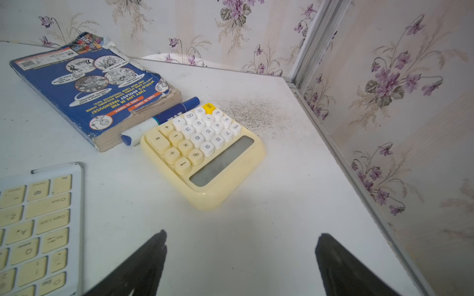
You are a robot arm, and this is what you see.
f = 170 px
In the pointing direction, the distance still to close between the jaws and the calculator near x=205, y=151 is 12 cm.
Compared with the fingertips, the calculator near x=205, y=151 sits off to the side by 4 cm to the left.
